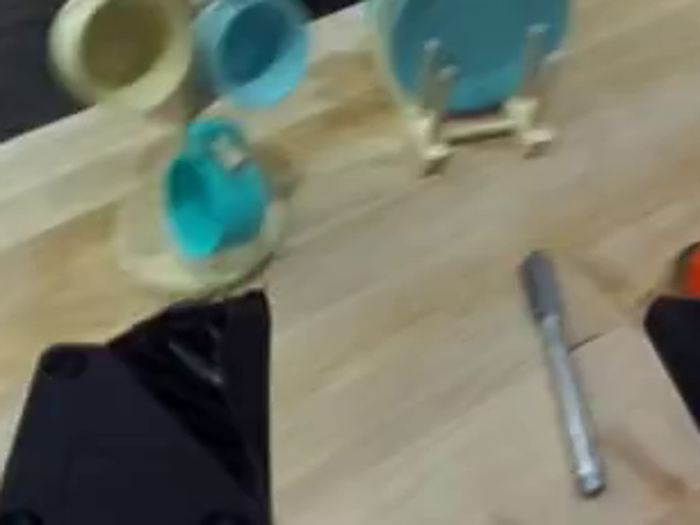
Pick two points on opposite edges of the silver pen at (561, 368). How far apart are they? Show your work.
Actual size ~ 13.9 cm
Edge pixels: (532, 252), (593, 495)
Apparent size = sqrt((593 - 532)**2 + (495 - 252)**2) = 251 px
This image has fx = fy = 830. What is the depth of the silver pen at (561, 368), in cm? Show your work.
Depth = focal length * actual size / apparent size = 830 * 13.9 / 251 = 46.0 cm
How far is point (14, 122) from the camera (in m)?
1.840
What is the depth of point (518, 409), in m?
0.430
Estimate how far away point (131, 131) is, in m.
0.563
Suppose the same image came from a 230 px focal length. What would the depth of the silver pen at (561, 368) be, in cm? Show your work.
Depth = focal length * actual size / apparent size = 230 * 13.9 / 251 = 12.7 cm
